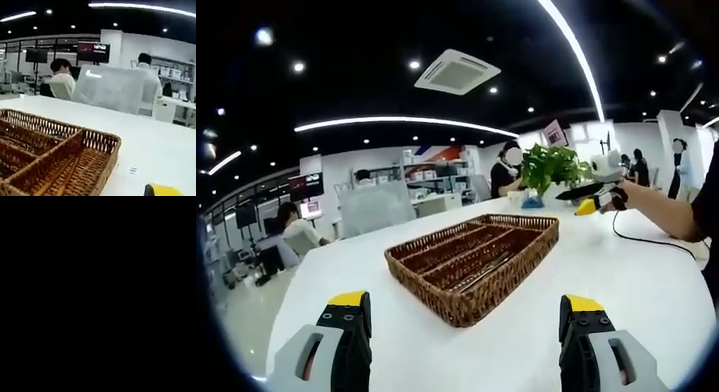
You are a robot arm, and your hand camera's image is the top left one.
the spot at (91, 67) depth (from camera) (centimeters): 112.8
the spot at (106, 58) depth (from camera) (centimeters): 295.2
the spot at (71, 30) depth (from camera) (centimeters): 544.2
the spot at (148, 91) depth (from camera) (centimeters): 209.7
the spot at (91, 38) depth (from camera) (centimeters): 548.6
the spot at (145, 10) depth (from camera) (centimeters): 372.1
